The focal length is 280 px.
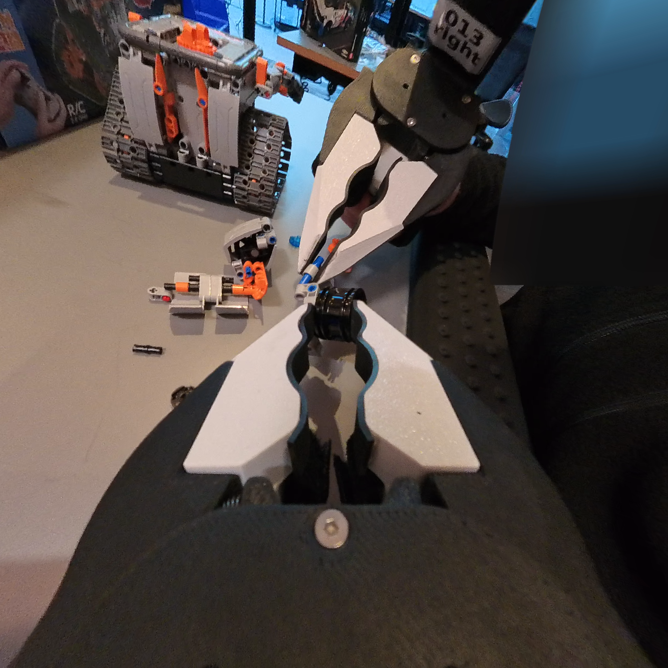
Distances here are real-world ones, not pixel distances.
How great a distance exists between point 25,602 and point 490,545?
0.180 metres

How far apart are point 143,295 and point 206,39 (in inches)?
8.56

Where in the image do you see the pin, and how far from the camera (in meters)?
(311, 269), 0.167 meters

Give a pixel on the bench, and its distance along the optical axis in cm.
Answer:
[72, 253], 21.4 cm

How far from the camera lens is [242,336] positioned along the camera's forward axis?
0.212 meters

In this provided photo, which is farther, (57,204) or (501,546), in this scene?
(57,204)

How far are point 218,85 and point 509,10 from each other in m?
0.202

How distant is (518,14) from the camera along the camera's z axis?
13.2 cm

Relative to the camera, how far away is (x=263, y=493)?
0.188 feet

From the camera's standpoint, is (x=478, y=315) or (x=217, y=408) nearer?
(x=217, y=408)

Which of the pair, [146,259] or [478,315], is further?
[478,315]

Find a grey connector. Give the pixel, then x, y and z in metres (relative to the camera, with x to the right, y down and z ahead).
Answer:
(305, 290), at (-0.016, -0.025, 0.162)

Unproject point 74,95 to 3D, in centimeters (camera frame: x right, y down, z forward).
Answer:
(-27.2, -25.0, 29.4)

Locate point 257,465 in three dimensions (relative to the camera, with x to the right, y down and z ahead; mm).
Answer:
(-17, 30, 64)

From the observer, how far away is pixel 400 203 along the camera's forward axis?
0.563 feet

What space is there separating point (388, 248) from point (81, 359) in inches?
11.72

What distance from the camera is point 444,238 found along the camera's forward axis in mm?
346

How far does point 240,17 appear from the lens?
2932 mm

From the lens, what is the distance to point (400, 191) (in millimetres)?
172

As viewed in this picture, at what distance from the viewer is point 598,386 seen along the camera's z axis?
6.81 inches
